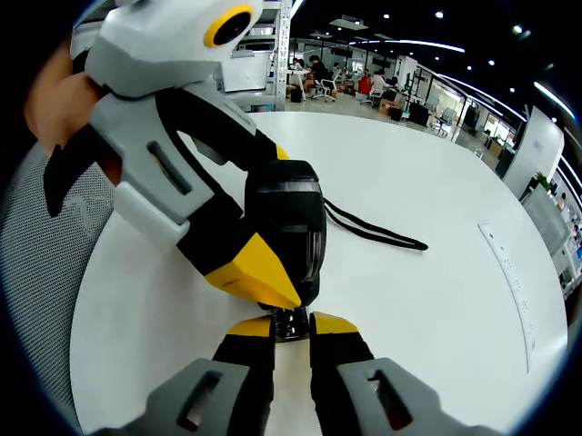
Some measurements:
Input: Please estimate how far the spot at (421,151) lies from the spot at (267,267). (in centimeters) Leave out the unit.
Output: 48.1
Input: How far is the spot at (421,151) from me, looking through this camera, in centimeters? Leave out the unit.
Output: 37.3
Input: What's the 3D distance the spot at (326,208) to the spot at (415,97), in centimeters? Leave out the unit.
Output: 529.3
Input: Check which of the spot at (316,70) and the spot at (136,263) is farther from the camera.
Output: spot at (316,70)
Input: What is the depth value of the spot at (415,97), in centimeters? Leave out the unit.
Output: 326.2
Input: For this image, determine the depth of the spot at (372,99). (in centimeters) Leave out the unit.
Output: 362.1
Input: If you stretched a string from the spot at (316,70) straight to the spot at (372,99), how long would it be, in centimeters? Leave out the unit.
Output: 154.8
